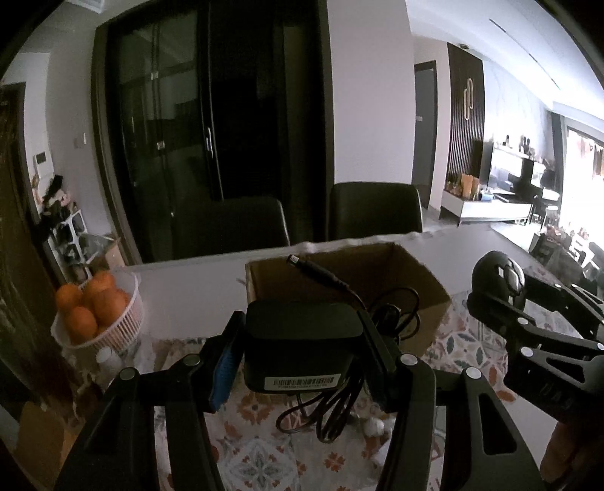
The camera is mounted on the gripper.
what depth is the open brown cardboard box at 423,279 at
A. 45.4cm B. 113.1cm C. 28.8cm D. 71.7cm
C. 28.8cm
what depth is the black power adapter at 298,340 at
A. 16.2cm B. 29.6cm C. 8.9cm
C. 8.9cm
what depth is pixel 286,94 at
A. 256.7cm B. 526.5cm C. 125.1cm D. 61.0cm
C. 125.1cm
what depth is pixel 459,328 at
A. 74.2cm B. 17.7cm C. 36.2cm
C. 36.2cm
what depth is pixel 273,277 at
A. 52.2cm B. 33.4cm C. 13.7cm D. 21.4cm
B. 33.4cm
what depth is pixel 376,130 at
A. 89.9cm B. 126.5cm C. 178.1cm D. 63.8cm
B. 126.5cm
